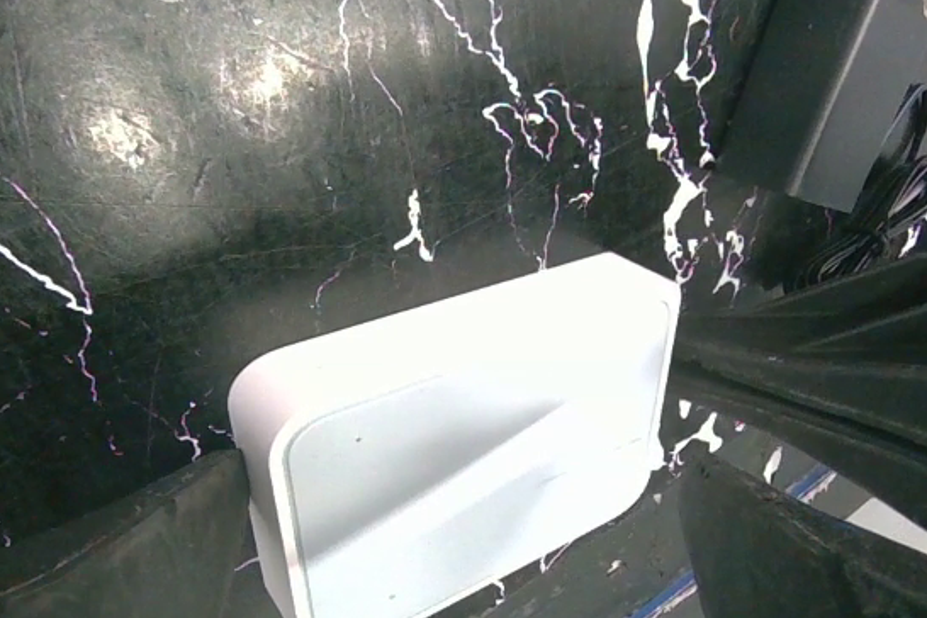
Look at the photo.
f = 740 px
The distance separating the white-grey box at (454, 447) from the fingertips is 5 millimeters.
